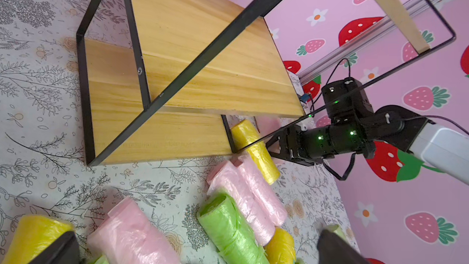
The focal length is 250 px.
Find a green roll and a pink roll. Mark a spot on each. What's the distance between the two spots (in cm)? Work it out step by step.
Green roll: at (225, 225), depth ≈ 36.8 cm
Pink roll: at (142, 256), depth ≈ 27.3 cm
Difference in the image plane ≈ 10.1 cm
Depth difference = 36.8 − 27.3 = 9.5 cm
Total distance = √(difference in the image plane² + depth difference²) = √(10.1² + 9.5²) = 13.9 cm
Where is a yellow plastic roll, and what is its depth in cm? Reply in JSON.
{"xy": [38, 230], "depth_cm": 23.1}
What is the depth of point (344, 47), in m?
0.860
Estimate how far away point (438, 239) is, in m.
0.593
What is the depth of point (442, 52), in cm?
67.1
